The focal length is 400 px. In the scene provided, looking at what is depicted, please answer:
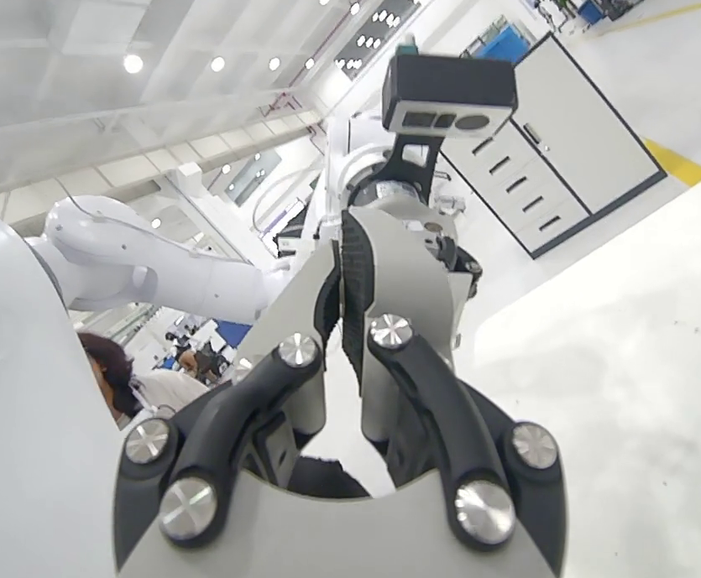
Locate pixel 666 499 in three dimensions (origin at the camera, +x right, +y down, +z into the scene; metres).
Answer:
(0.212, 0.141, 0.285)

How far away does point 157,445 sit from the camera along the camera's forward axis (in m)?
0.074

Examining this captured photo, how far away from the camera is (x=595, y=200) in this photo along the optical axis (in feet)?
6.726

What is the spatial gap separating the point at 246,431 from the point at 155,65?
490.6 centimetres

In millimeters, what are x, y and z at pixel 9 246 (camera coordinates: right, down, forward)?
(-313, -37, 339)

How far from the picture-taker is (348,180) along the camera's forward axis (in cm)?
30.4

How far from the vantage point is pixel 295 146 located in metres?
5.428

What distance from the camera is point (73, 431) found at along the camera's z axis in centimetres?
34.0

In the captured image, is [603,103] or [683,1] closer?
[603,103]

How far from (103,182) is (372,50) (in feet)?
13.169

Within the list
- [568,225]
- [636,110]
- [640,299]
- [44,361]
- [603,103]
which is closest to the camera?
[44,361]

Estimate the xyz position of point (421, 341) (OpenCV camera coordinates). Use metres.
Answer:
(0.015, 0.011, 0.088)

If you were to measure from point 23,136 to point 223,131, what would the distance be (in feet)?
9.019

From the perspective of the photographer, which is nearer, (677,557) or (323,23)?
(677,557)

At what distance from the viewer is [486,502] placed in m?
0.062

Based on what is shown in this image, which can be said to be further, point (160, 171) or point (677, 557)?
point (160, 171)

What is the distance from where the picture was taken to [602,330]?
0.454 metres

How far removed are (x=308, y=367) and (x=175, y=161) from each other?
565.4 cm

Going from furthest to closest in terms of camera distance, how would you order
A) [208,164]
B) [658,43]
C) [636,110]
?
[208,164]
[658,43]
[636,110]

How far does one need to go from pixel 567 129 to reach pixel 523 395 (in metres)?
1.898

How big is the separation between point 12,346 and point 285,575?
1.197 ft

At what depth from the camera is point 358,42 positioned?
5.461 meters

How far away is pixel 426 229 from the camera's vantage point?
10.00 inches
